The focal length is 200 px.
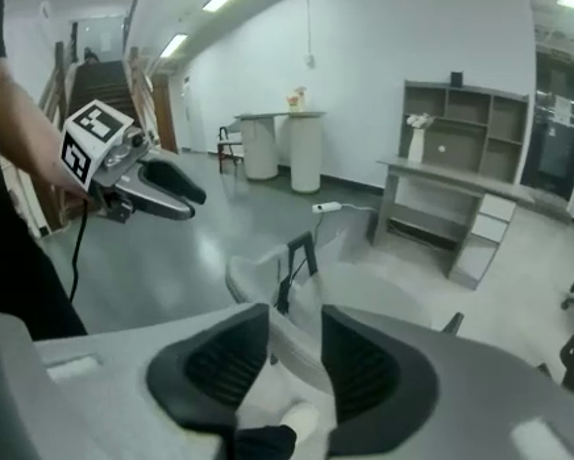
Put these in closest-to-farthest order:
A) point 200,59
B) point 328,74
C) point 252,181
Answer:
point 328,74
point 252,181
point 200,59

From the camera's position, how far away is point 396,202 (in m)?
1.592

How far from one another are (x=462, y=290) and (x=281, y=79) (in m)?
2.686

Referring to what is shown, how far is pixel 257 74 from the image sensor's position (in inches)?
83.56

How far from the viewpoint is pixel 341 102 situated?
5.290ft

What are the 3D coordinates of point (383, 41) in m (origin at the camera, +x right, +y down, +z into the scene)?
(0.791, -1.514, 1.090)

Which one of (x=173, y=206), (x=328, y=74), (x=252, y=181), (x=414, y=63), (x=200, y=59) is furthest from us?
(x=200, y=59)

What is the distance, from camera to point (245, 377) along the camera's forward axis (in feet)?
0.291

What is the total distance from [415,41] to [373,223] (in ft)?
5.034

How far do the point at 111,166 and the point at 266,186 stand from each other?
6.392 ft

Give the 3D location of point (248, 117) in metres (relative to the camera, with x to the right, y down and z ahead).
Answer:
(-0.414, -1.159, 1.851)

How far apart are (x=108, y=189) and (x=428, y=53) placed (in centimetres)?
192.4

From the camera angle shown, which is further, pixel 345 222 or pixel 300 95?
pixel 300 95

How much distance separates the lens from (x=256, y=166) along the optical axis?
7.096 ft

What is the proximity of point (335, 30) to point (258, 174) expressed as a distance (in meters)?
1.705

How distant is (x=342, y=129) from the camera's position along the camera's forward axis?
5.691ft

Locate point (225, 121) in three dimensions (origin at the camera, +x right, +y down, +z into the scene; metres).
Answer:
(-1.057, -1.811, 2.989)

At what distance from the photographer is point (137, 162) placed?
0.223 meters

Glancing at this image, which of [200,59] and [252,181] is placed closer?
[252,181]

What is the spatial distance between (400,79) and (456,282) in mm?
1611

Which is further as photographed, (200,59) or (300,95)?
(200,59)

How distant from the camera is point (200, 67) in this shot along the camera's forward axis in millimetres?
2916

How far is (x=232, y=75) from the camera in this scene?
2.442 metres
